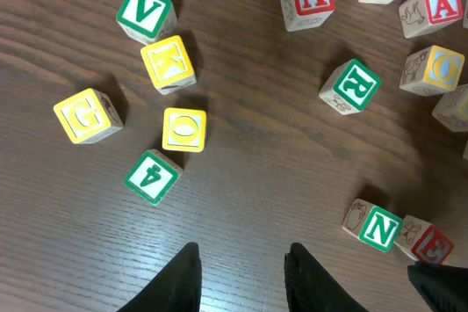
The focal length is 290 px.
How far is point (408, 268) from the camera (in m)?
0.23
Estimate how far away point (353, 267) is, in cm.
25.6
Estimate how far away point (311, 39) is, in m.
0.24
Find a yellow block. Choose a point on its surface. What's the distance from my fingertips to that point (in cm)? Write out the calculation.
Where the fingertips would meet: pixel (237, 259), depth ≈ 9.5 cm
Yellow block: pixel (184, 121), depth ≈ 20.4 cm
Ahead = object depth − fingertip depth = 20.4 − 9.5 = 10.9 cm
Right of the fingertips ≈ -3.9 cm
Down from the fingertips ≈ -6.0 cm
Straight-line distance = √(ahead² + right² + down²) = √(10.9² + (-3.9)² + (-6.0)²) = 13.0 cm
